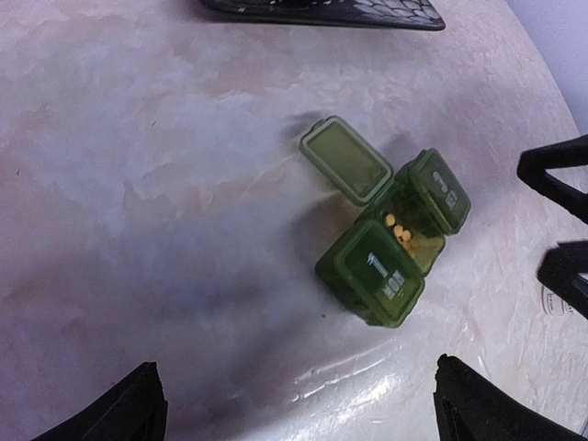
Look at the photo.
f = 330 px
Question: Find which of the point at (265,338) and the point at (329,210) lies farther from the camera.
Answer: the point at (329,210)

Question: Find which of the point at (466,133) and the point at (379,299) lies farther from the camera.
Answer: the point at (466,133)

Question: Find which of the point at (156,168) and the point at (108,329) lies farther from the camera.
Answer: the point at (156,168)

